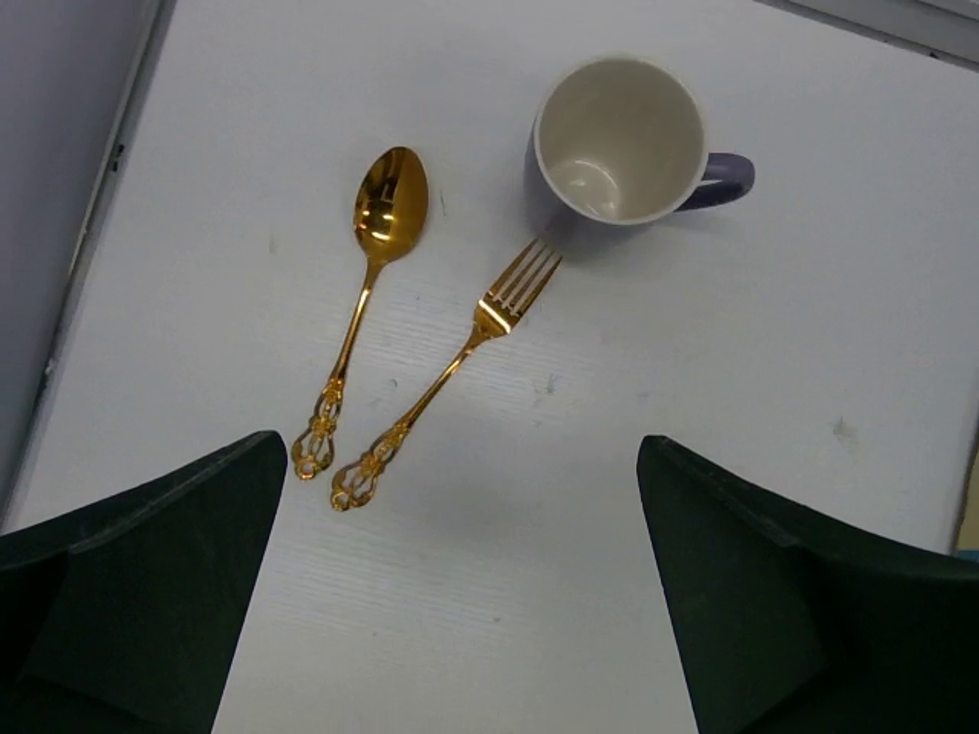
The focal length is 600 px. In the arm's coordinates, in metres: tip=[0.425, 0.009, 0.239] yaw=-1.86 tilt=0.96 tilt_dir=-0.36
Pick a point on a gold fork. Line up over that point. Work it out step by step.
Gold fork: pixel (452, 360)
Going straight down, the gripper lands at: (443, 429)
Error right in the image ≈ 0.005 m
Error up in the image ≈ 0.043 m
Image right, in the arm's axes = (cos(yaw), sin(yaw)) = (cos(-1.86), sin(-1.86)) = (-0.285, -0.958)
Image up, in the arm's axes = (-sin(yaw), cos(yaw)) = (0.958, -0.285)
Move = error right × image right + error up × image up = 0.005 × (-0.285, -0.958) + 0.043 × (0.958, -0.285) = (0.040, -0.017) m
New position = tip + move = (0.425, 0.009) + (0.040, -0.017) = (0.465, -0.008) m
Length of the move = √(0.040² + (-0.017)²) = 0.043 m
Lined up before moving (within 0.02 m)? 0.043 ≥ 0.02, so no
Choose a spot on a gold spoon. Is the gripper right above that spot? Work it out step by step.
Gold spoon: pixel (360, 314)
Going straight down, the gripper lands at: (443, 429)
Error right in the image ≈ -0.051 m
Error up in the image ≈ 0.070 m
Image right, in the arm's axes = (cos(yaw), sin(yaw)) = (cos(-1.86), sin(-1.86)) = (-0.285, -0.958)
Image up, in the arm's axes = (-sin(yaw), cos(yaw)) = (0.958, -0.285)
Move = error right × image right + error up × image up = -0.051 × (-0.285, -0.958) + 0.070 × (0.958, -0.285) = (0.082, 0.029) m
New position = tip + move = (0.425, 0.009) + (0.082, 0.029) = (0.507, 0.038) m
Length of the move = √(0.082² + 0.029²) = 0.087 m
Lined up (within 0.02 m)? 0.087 ≥ 0.02, so no
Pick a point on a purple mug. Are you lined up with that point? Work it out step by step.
Purple mug: pixel (620, 138)
Going straight down, the gripper lands at: (443, 429)
Error right in the image ≈ 0.094 m
Error up in the image ≈ 0.160 m
Image right, in the arm's axes = (cos(yaw), sin(yaw)) = (cos(-1.86), sin(-1.86)) = (-0.285, -0.958)
Image up, in the arm's axes = (-sin(yaw), cos(yaw)) = (0.958, -0.285)
Move = error right × image right + error up × image up = 0.094 × (-0.285, -0.958) + 0.160 × (0.958, -0.285) = (0.126, -0.136) m
New position = tip + move = (0.425, 0.009) + (0.126, -0.136) = (0.551, -0.127) m
Length of the move = √(0.126² + (-0.136)²) = 0.185 m
Lined up (within 0.02 m)? 0.185 ≥ 0.02, so no
